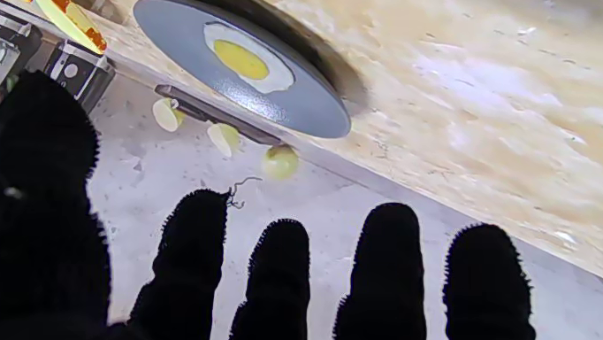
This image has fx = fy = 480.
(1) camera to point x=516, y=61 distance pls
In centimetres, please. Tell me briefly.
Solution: From the viewpoint of this photo, point x=516, y=61 is 22.2 cm away.
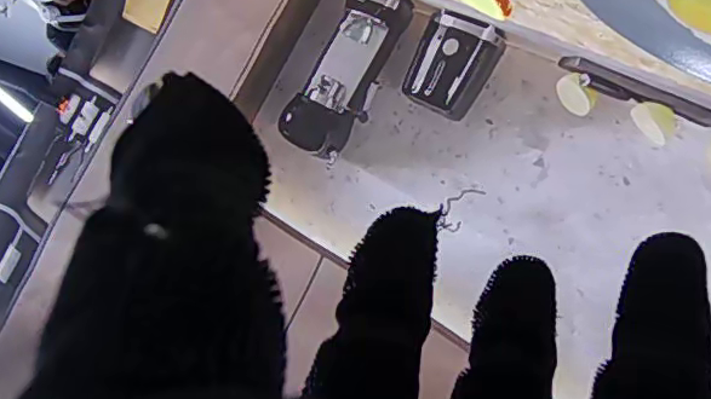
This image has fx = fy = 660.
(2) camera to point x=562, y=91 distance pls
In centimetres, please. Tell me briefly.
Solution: From the viewpoint of this photo, point x=562, y=91 is 65.8 cm away.
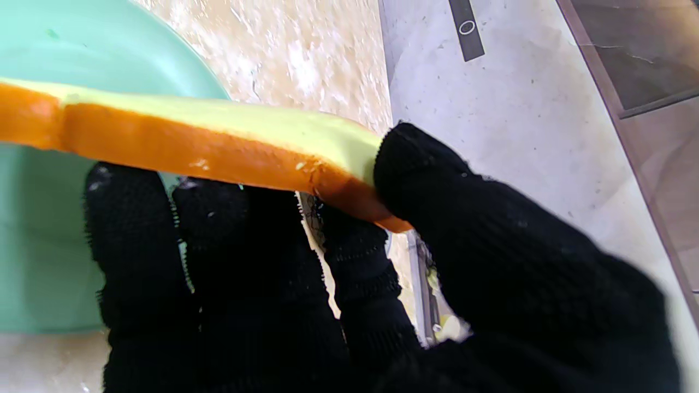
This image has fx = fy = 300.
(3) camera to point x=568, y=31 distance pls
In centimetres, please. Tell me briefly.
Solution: From the viewpoint of this photo, point x=568, y=31 is 49.1 cm away.
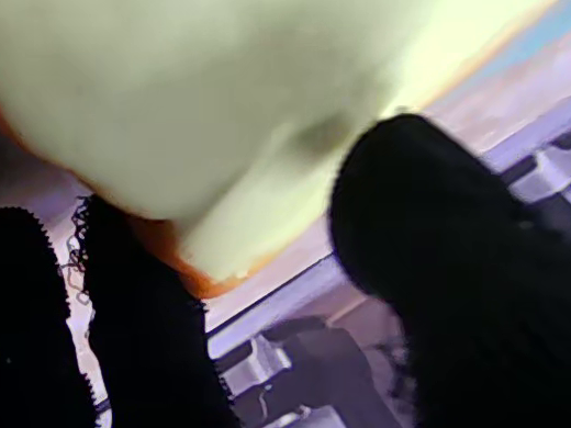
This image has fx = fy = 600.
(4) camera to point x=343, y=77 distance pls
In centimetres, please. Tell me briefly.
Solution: From the viewpoint of this photo, point x=343, y=77 is 9.8 cm away.
